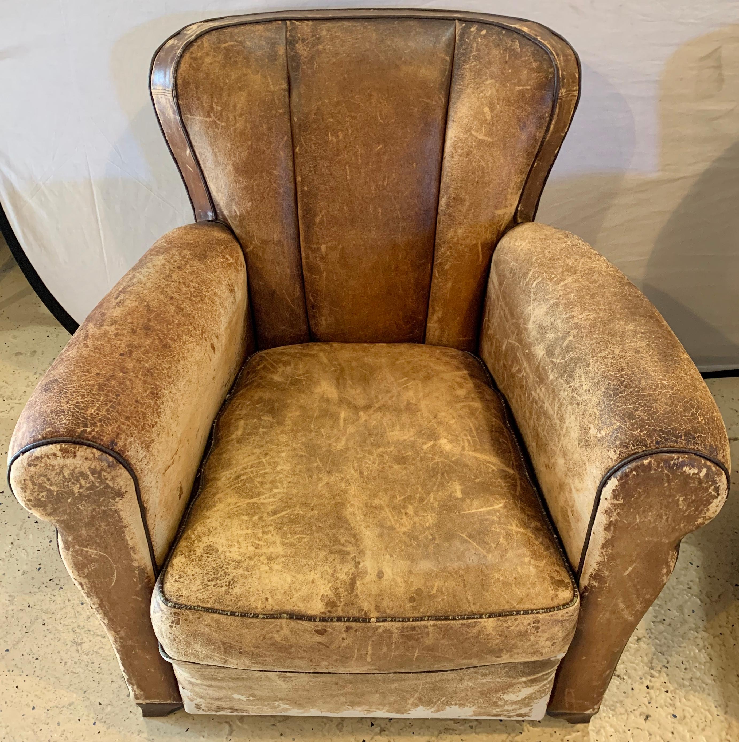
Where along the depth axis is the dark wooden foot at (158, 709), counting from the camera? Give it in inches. 54.4in
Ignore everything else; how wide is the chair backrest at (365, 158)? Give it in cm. 57.3cm
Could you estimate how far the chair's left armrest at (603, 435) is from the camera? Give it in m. 1.130m
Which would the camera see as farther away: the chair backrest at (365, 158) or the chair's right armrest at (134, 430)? the chair backrest
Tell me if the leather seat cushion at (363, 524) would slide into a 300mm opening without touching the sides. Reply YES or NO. NO
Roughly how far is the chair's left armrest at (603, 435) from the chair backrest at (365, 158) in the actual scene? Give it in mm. 594mm
